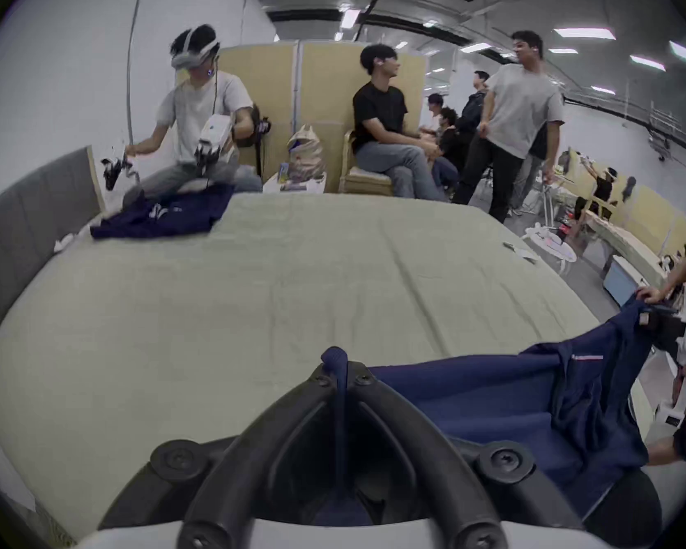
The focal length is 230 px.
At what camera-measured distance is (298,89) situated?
1.379 metres

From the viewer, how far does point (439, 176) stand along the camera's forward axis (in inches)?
101.06

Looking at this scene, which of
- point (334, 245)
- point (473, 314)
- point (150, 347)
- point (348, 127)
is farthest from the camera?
point (348, 127)

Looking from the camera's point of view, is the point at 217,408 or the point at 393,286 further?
the point at 393,286

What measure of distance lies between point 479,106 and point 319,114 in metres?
1.844

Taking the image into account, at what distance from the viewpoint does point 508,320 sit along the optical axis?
1.352 ft

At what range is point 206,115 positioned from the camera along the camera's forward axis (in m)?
0.871

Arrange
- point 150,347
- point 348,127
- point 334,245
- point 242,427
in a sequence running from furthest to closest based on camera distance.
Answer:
point 348,127 → point 334,245 → point 150,347 → point 242,427

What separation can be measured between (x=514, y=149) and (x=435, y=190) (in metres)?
0.765

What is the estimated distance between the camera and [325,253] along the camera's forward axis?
0.560 meters

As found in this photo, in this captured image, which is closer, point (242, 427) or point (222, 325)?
point (242, 427)

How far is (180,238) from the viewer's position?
577 mm

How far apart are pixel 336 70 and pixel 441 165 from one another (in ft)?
5.518

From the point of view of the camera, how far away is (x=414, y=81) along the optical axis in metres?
1.310

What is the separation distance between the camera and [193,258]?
50.6cm

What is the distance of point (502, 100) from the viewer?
1.053 metres

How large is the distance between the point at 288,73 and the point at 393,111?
872mm

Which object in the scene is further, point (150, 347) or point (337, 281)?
point (337, 281)

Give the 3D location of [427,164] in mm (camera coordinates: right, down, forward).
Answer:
(488, -630, 1188)

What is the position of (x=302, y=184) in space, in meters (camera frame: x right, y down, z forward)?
(-0.267, -0.598, 1.460)

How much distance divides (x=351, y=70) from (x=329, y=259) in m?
1.688

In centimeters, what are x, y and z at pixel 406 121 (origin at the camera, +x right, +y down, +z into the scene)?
(49.0, -117.8, 150.2)

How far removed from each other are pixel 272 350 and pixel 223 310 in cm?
13.3
